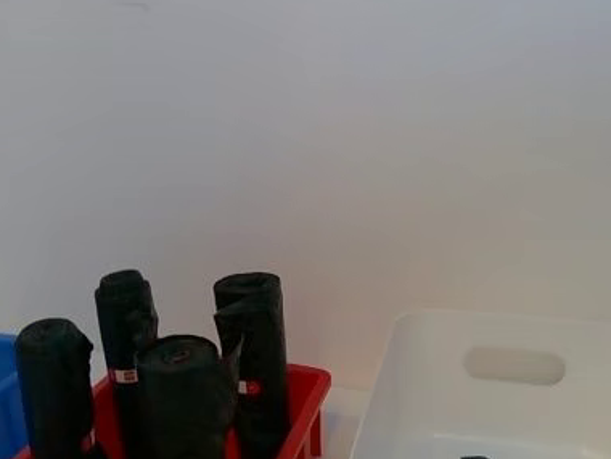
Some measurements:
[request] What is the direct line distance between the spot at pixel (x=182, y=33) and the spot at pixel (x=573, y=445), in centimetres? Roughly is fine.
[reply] 47 cm
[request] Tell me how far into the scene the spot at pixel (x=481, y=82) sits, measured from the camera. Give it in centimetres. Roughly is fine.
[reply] 50 cm
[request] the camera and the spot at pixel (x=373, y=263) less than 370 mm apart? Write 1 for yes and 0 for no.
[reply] 0
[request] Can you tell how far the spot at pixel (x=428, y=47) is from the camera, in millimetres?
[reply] 501 mm
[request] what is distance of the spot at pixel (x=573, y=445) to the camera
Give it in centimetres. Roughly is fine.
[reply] 49 cm
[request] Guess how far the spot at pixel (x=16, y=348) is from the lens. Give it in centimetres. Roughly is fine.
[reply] 36 cm
